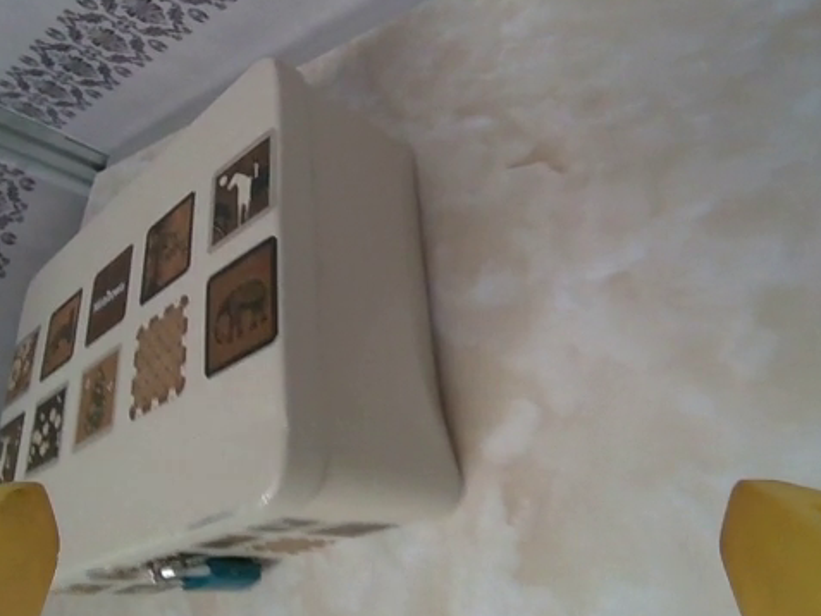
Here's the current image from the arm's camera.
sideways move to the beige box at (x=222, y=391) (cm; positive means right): -5
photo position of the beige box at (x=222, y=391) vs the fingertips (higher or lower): higher
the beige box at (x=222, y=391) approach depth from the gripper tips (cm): 11
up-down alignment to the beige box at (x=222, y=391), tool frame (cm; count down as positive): 6
